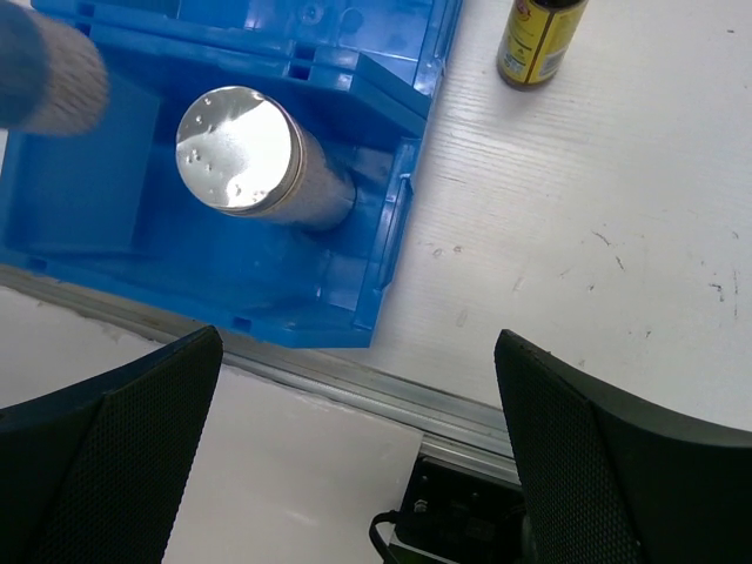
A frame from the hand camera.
Of the cylinder @ x=249, y=161 and the yellow label, the one closer to the gripper's fingertips is the cylinder.
